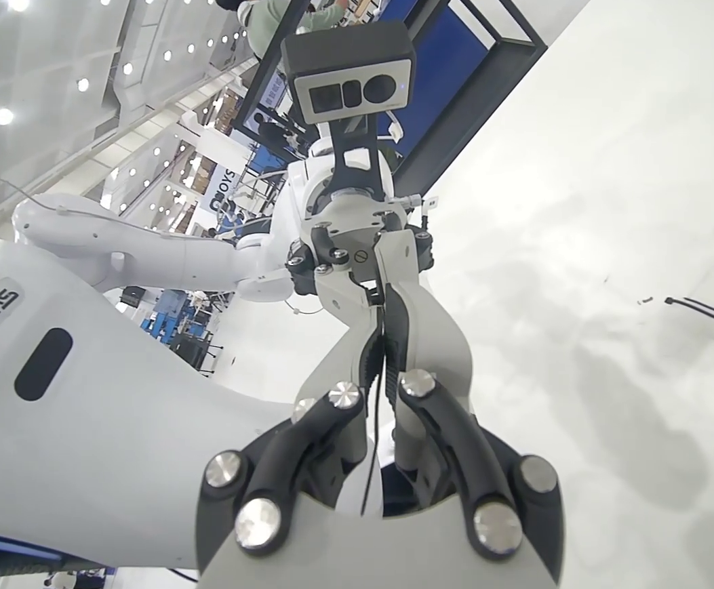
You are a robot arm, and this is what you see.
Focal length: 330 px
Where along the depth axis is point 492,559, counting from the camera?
5.1 centimetres
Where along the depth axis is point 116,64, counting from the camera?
458.3 centimetres
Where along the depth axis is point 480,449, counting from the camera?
6.7 centimetres
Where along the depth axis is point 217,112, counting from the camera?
564.9 centimetres
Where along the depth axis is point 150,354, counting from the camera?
35.9 centimetres
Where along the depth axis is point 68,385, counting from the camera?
26.9 centimetres
